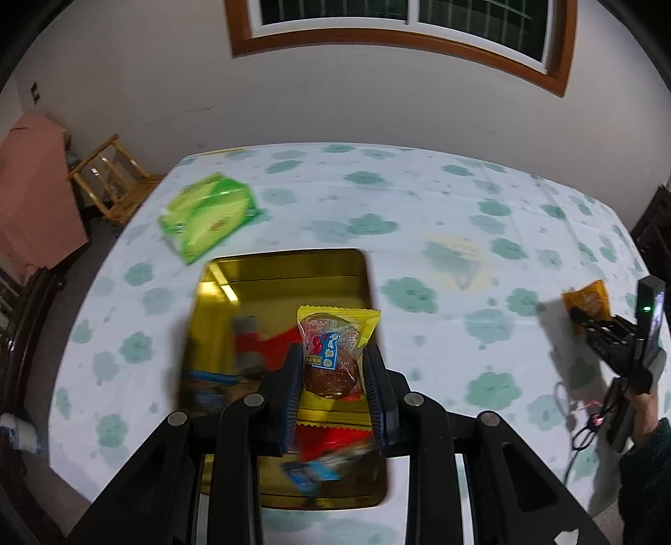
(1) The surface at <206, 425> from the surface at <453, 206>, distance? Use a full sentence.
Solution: The distance of the surface at <206, 425> from the surface at <453, 206> is about 42.5cm.
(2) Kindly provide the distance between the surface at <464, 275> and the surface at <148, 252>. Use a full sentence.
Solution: The straight-line distance between the surface at <464, 275> and the surface at <148, 252> is 47.8cm.
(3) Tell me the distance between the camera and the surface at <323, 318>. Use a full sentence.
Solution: In camera coordinates, the surface at <323, 318> has a depth of 12.7cm.
